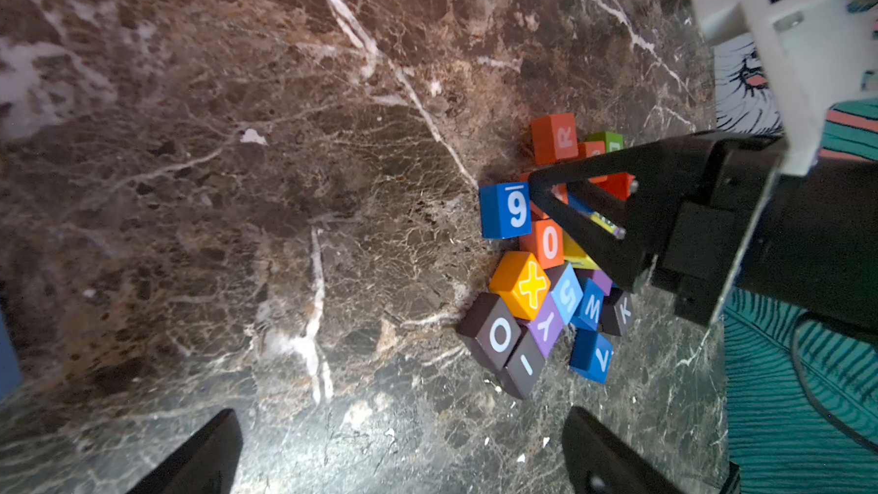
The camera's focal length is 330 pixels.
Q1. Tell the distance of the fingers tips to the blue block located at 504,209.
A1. 13.1 cm

